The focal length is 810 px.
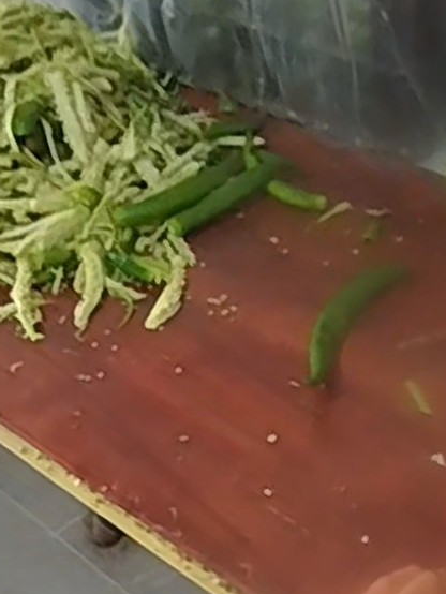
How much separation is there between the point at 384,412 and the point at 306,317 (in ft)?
0.347

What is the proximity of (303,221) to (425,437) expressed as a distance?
0.771 ft

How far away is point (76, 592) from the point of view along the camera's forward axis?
1242 mm

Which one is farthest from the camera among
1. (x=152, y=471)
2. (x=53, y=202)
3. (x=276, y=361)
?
(x=53, y=202)

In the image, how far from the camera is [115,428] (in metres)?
0.528

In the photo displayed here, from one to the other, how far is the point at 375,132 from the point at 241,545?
1.315 ft

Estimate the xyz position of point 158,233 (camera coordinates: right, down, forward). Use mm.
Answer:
(-49, -49, 665)

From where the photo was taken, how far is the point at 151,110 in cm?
76.2

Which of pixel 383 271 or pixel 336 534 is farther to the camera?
pixel 383 271

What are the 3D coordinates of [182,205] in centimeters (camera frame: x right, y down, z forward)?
(-3.0, -7.2, 67.5)

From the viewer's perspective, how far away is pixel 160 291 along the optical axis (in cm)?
61.4

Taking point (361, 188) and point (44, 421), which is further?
point (361, 188)

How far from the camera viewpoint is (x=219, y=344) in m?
0.579

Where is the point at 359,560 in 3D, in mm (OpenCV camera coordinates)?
(76, 148, 437)

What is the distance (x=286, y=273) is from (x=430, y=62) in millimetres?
218

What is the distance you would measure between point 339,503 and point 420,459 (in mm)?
58

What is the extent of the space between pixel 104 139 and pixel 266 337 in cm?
23.6

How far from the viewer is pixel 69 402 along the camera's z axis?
1.817 feet

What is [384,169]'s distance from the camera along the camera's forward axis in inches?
27.51

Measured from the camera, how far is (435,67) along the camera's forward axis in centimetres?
67.5

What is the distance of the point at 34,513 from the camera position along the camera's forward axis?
4.440 ft

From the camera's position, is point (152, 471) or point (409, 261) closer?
point (152, 471)

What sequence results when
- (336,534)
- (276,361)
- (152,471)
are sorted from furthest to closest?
(276,361) → (152,471) → (336,534)
